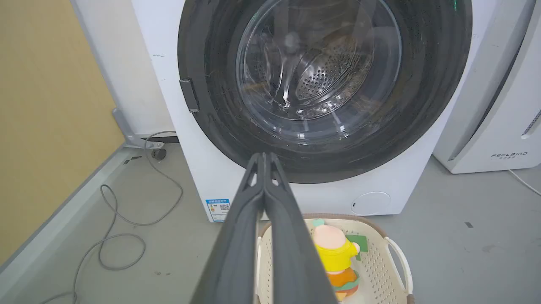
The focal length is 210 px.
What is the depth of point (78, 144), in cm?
78.8
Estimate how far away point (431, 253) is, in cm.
55.8
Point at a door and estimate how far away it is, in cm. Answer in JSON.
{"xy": [211, 127], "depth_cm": 42.2}
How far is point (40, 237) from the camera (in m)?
0.650
